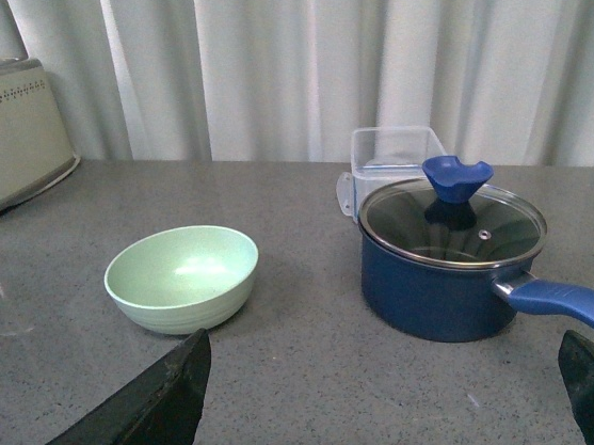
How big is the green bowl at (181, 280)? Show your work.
Real size ≈ 12.6 cm
Edge pixels: (105, 279), (253, 279)
Apparent size = 253 − 105 = 148 px
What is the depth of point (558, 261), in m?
0.489
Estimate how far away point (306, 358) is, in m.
0.358
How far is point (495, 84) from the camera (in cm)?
69.3
